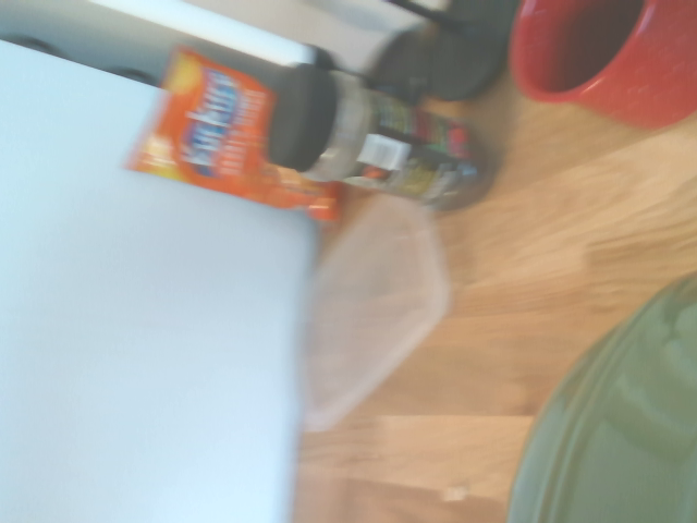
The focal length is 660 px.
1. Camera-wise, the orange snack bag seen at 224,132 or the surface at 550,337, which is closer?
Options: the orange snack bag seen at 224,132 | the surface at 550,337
the surface at 550,337
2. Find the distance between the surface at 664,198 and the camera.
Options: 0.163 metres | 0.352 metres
0.352 metres
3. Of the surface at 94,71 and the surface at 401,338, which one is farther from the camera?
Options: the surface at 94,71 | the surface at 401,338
the surface at 94,71
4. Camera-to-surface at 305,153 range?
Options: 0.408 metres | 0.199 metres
0.408 metres
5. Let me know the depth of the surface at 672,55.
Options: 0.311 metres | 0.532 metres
0.311 metres
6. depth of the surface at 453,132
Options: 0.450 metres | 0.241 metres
0.450 metres
